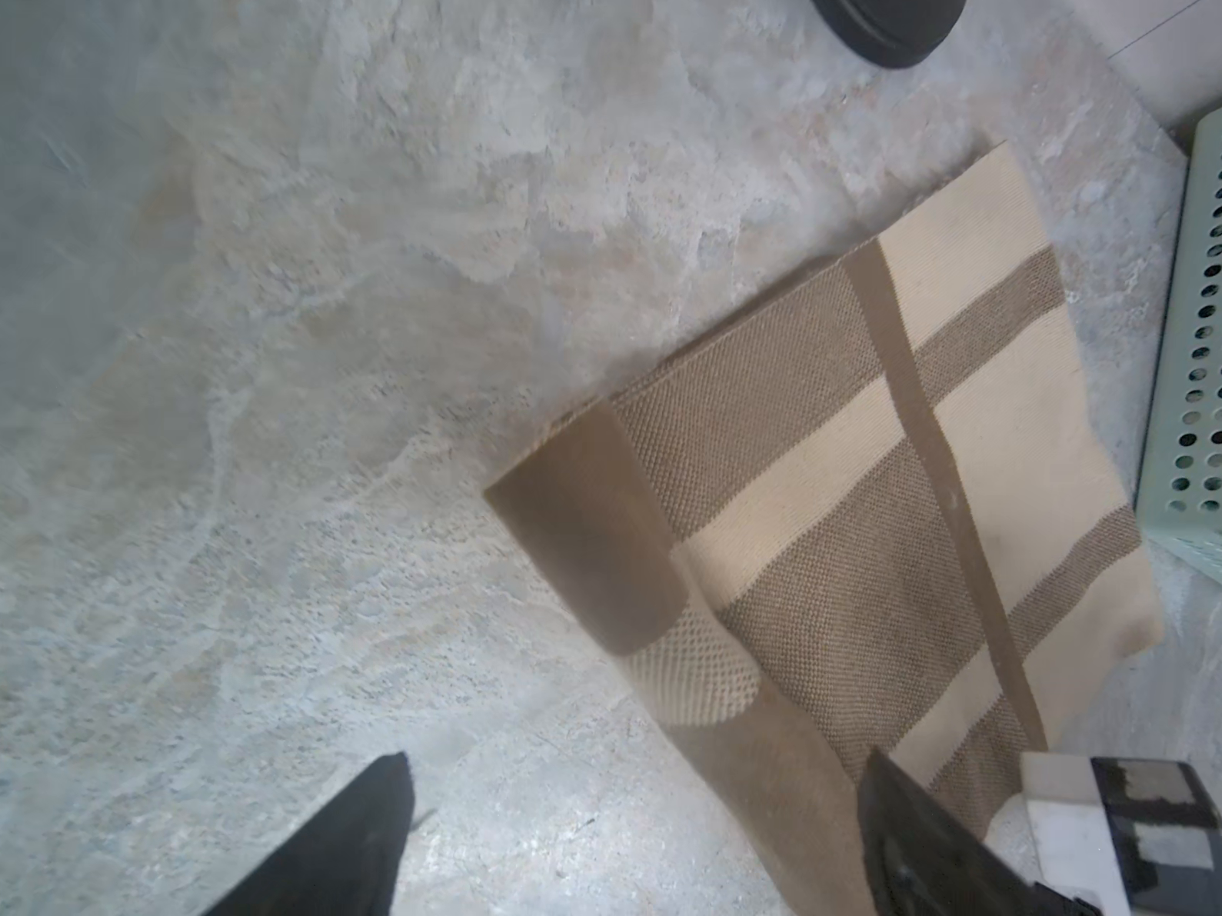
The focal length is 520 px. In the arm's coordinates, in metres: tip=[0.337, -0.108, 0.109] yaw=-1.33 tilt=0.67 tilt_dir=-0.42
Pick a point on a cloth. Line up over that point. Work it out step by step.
Cloth: at (833, 529)
Spot straight below the gripper: (523, 636)
Gap right in the picture ~ 0.141 m
Gap up in the picture ~ 0.030 m
Picture right, in the arm's axes = (cos(yaw), sin(yaw)) = (cos(-1.33), sin(-1.33)) = (0.238, -0.971)
Picture up, in the arm's axes = (-sin(yaw), cos(yaw)) = (0.971, 0.238)
Move = gap right * picture right + gap up * picture up = 0.141 * (0.238, -0.971) + 0.030 * (0.971, 0.238) = (0.063, -0.130) m
New position = tip + move = (0.337, -0.108) + (0.063, -0.130) = (0.400, -0.238) m
Distance to move = sqrt(0.063**2 + (-0.130)**2) = 0.144 m
Lined up already (within 0.02 m)? 0.144 >= 0.02, so no
